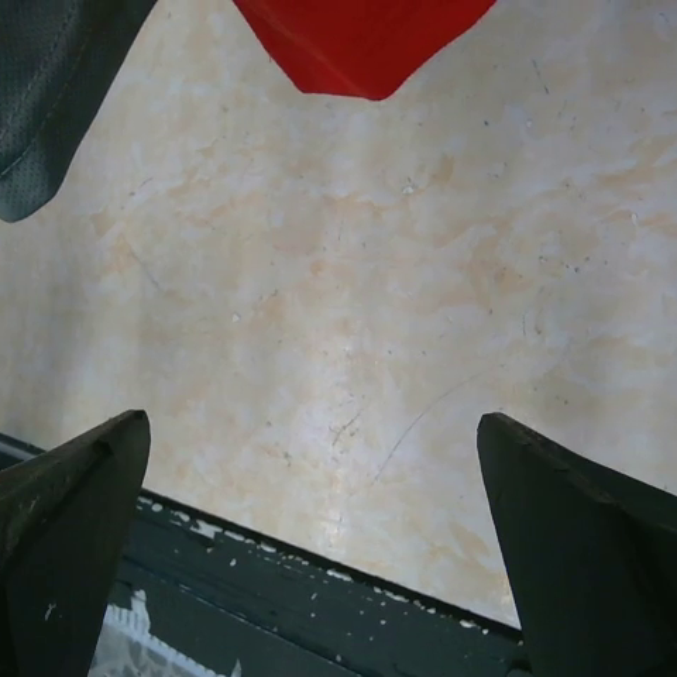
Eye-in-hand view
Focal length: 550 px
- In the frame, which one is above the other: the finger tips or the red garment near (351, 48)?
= the red garment near (351, 48)
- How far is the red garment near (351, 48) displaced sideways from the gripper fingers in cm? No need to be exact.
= right: 1
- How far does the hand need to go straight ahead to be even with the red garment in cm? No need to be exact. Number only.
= 9
